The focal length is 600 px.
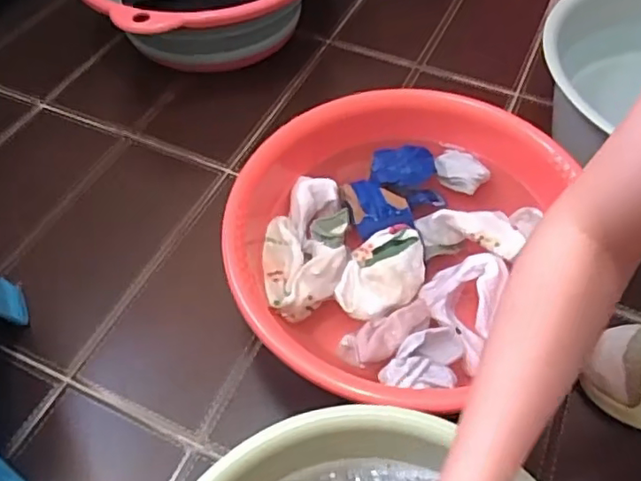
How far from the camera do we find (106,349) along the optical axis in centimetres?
63.7

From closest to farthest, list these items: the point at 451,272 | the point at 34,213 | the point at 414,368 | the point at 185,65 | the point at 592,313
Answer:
the point at 592,313, the point at 414,368, the point at 451,272, the point at 185,65, the point at 34,213

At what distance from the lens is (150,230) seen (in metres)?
0.750

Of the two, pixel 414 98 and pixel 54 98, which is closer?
pixel 414 98

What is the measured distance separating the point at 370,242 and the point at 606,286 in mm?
284

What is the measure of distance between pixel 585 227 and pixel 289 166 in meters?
0.389

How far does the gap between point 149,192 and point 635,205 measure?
1.924 ft

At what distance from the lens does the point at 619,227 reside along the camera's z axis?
0.327 m

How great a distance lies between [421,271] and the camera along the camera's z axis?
58.8 centimetres

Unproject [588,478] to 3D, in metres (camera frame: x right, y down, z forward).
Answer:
(0.262, 0.232, 0.587)

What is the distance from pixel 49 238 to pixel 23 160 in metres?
0.301

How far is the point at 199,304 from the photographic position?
2.261 feet

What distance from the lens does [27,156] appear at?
931 mm

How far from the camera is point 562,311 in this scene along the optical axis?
0.350m

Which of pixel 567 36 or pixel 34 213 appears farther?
pixel 34 213

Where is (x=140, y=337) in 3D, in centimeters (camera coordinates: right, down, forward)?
(-19.0, 10.2, 65.5)

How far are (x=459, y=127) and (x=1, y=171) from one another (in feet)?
2.266

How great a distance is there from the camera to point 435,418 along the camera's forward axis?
1.484 ft

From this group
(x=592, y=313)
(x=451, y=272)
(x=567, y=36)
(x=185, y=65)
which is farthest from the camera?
(x=185, y=65)

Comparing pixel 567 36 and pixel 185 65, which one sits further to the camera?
pixel 185 65

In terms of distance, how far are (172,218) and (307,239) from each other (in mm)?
223

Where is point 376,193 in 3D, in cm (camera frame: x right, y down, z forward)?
(6.0, -5.1, 63.2)

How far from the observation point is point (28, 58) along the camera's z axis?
3.214 feet
